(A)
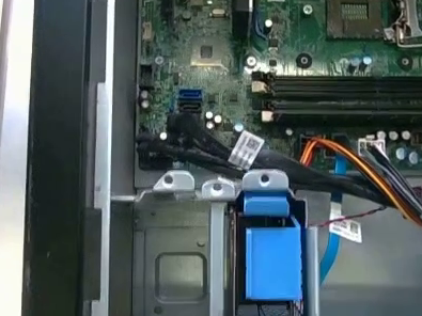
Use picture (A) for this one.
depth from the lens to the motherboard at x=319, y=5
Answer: ~31.5 cm
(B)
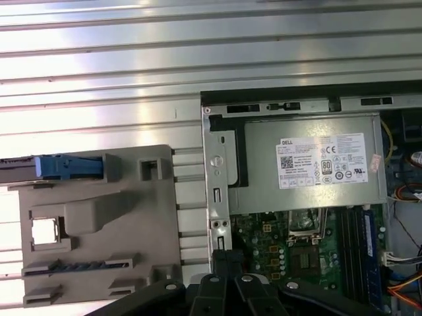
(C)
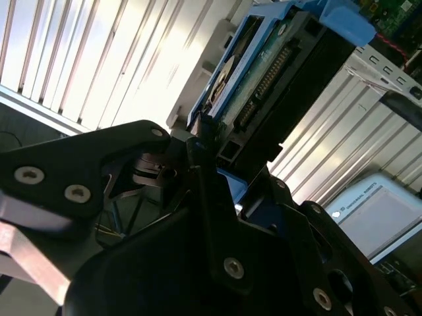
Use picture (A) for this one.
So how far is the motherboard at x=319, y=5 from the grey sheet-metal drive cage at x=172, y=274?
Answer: ~22.9 cm
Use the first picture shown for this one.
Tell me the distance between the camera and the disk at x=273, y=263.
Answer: ~15.6 cm
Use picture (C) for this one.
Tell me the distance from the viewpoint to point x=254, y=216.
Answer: ~12.4 cm
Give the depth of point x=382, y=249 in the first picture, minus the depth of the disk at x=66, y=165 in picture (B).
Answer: 6.7 cm
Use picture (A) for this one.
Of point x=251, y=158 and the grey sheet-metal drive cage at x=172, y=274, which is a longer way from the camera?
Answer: the grey sheet-metal drive cage at x=172, y=274
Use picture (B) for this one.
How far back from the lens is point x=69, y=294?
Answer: ~36.0 cm
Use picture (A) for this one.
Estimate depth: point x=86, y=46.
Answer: ~14.9 cm
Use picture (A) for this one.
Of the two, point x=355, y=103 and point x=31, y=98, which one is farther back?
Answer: point x=355, y=103
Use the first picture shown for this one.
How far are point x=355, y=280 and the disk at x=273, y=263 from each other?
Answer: ~18.4 cm
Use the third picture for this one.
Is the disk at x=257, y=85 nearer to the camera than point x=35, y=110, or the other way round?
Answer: the disk at x=257, y=85
